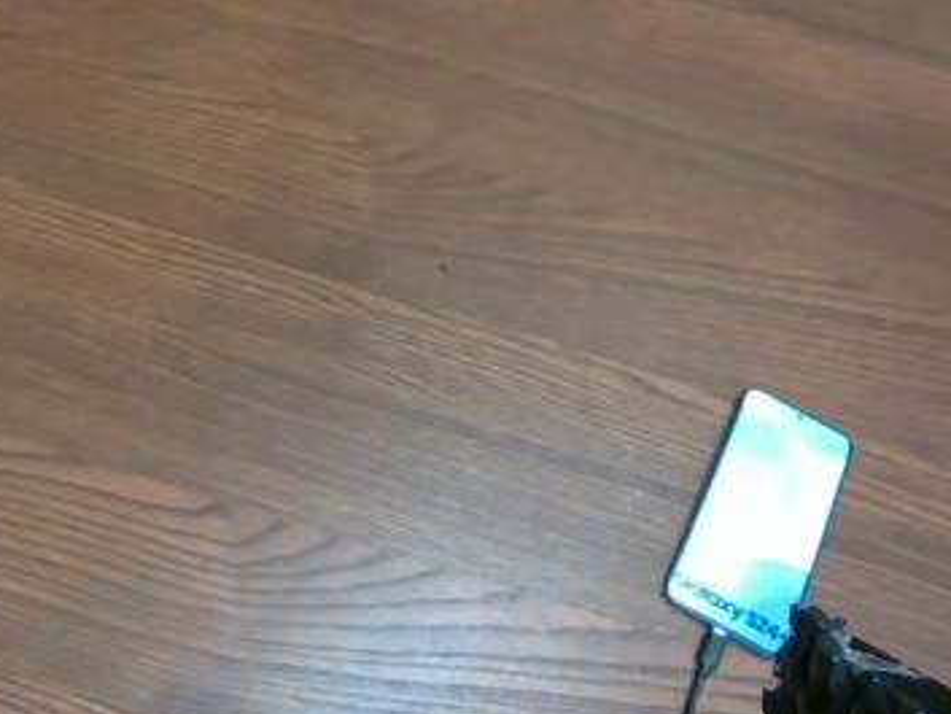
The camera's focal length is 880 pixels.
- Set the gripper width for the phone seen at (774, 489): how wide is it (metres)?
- roughly 0.08 m
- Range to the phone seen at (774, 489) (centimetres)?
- roughly 55 cm
